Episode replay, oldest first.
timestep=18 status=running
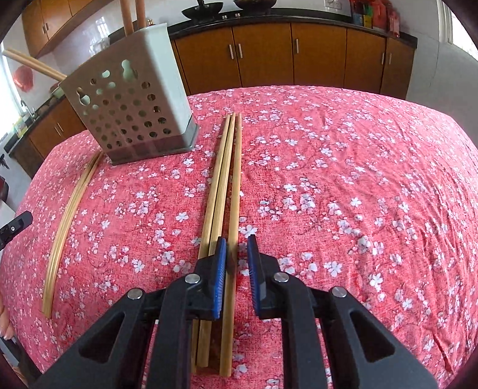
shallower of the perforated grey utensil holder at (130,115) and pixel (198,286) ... pixel (198,286)
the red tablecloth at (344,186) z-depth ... 14 cm
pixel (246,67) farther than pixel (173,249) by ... 90 cm
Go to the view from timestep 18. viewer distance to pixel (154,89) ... 14 cm
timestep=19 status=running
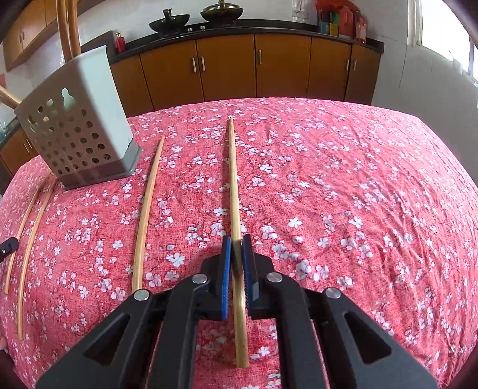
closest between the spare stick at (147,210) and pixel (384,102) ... the spare stick at (147,210)
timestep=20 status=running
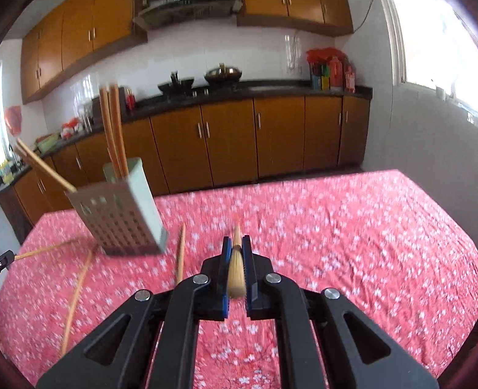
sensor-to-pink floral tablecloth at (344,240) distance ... 26 cm
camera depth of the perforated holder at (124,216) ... 22 cm
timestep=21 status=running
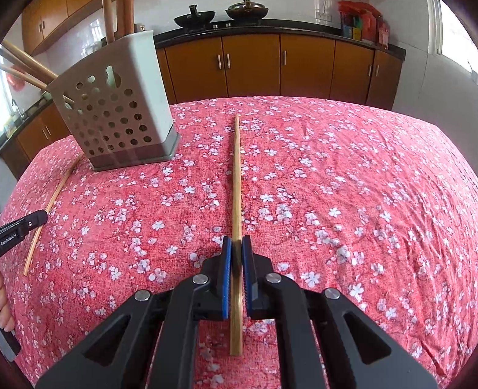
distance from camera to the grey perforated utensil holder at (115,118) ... 15 cm
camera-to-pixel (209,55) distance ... 94 cm
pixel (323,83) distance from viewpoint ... 110 cm
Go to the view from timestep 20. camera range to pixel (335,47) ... 141 cm
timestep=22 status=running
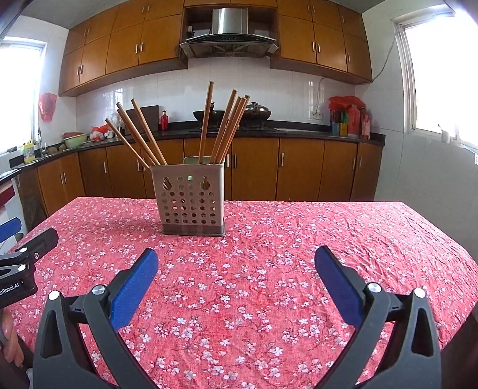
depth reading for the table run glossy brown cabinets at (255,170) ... 147 cm
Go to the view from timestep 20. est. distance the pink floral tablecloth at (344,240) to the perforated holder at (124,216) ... 33 cm
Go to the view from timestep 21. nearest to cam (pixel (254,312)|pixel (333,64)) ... pixel (254,312)
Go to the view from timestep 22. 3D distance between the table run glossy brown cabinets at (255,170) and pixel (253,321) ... 133 cm
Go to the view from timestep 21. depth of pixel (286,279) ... 7 cm
